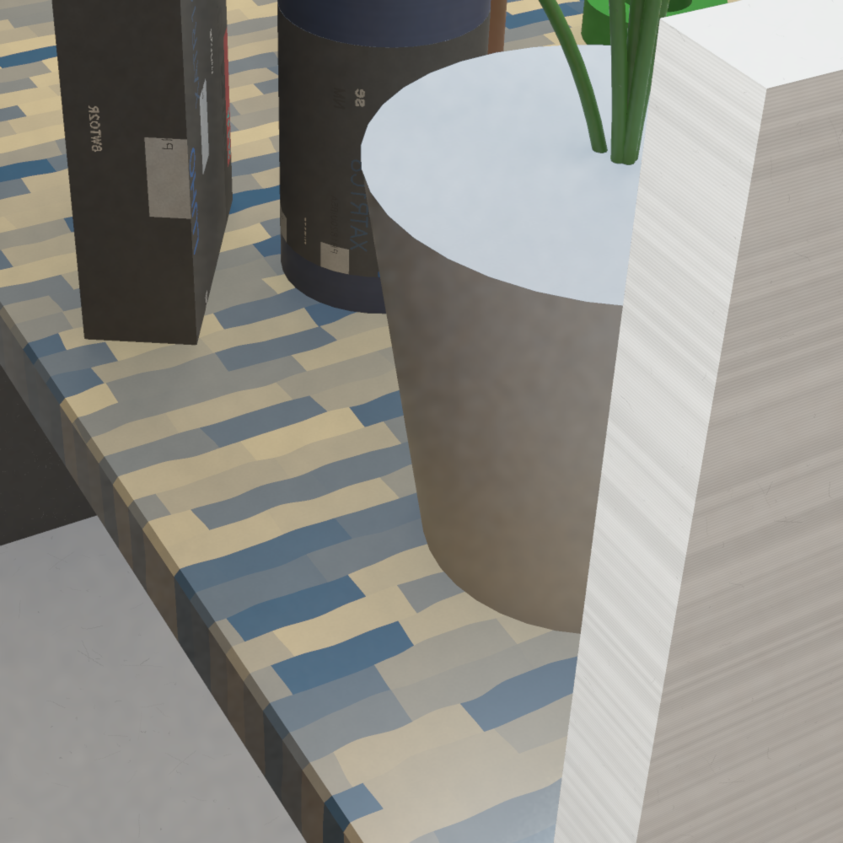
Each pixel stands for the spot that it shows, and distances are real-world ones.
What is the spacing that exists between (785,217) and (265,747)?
29.5 cm

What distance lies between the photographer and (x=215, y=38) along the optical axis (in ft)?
1.93

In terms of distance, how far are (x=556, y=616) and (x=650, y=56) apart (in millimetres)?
153

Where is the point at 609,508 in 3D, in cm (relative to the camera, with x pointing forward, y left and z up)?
(24.9, -2.7, -1.2)

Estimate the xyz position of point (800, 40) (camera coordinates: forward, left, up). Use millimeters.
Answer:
(203, -44, 44)

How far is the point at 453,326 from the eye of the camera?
421mm

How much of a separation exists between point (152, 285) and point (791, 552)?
35.8 cm

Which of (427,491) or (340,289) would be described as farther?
(340,289)

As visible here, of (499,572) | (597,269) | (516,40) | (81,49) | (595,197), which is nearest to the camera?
(597,269)

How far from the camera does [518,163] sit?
44.3 centimetres

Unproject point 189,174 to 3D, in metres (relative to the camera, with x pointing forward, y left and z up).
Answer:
(0.546, 0.073, 0.077)

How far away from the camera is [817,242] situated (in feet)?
0.70

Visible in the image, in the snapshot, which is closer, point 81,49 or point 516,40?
point 81,49

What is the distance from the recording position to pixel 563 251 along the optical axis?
1.347ft

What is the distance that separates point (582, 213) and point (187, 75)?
163mm

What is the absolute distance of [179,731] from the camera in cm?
137.9

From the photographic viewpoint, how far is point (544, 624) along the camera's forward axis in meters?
0.48

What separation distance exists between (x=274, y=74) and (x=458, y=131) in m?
0.31

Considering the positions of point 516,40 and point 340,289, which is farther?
point 516,40

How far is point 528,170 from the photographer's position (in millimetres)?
441

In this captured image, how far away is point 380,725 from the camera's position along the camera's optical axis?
1.488ft

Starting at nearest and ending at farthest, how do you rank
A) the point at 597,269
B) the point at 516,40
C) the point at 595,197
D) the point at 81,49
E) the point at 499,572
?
the point at 597,269 < the point at 595,197 < the point at 499,572 < the point at 81,49 < the point at 516,40

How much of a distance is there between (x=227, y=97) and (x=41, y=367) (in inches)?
4.96
